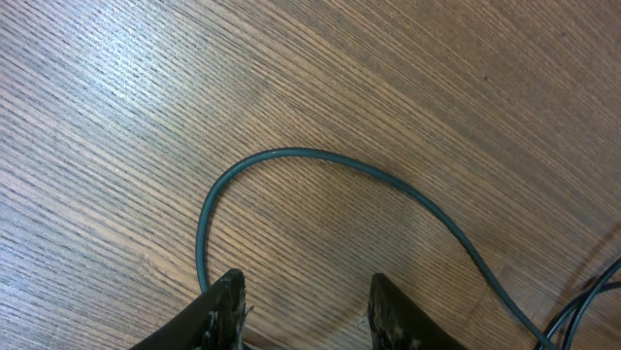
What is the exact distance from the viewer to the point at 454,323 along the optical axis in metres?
0.174

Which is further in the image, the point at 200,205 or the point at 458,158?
the point at 458,158

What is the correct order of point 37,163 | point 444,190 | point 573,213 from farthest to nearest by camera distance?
point 573,213 → point 444,190 → point 37,163

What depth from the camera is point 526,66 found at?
0.174 meters

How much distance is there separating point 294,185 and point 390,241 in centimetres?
5.8

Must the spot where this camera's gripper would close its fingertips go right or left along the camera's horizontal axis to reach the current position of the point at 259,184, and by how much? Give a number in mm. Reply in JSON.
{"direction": "left", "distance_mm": 23}

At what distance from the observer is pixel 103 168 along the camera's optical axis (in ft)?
0.432

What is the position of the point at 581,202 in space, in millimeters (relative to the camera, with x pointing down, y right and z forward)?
(16, 164, 189)

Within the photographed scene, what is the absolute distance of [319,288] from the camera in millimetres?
156

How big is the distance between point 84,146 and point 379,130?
0.132 m

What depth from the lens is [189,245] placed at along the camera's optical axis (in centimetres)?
14.1

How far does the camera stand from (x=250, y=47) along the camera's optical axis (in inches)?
5.58

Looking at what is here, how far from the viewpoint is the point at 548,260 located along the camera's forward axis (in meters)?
0.186

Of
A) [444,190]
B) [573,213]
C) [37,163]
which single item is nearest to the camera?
[37,163]

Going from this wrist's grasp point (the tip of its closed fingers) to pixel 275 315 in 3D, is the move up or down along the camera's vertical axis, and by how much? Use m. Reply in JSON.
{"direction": "down", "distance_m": 0.034}

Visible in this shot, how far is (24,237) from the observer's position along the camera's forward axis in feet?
0.417

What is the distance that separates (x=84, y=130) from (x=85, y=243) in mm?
47

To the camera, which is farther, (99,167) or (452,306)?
(452,306)

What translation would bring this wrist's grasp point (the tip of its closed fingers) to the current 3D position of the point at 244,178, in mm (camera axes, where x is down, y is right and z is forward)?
(-33, -30, 49)

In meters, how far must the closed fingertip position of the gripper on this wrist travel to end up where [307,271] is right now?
0.060

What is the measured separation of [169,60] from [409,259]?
0.491ft

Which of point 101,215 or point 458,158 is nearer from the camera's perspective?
point 101,215

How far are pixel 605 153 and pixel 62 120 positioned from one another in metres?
0.288

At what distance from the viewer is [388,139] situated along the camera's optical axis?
0.521 ft

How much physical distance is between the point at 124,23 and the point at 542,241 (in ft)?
0.799

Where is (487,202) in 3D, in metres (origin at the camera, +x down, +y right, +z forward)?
(0.015, 0.098, 0.174)

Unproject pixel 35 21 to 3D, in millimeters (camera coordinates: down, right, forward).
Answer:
(-61, -109, 123)
